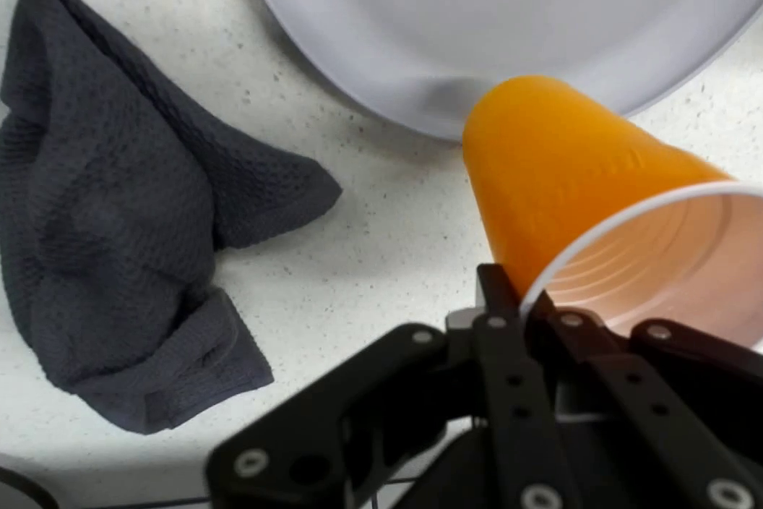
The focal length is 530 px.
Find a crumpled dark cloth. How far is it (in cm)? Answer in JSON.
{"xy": [101, 220], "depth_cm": 22.4}
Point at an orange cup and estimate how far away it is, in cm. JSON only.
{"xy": [563, 147], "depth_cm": 16.0}
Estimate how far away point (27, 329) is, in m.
0.280
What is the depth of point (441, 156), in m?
0.296
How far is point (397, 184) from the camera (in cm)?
30.3
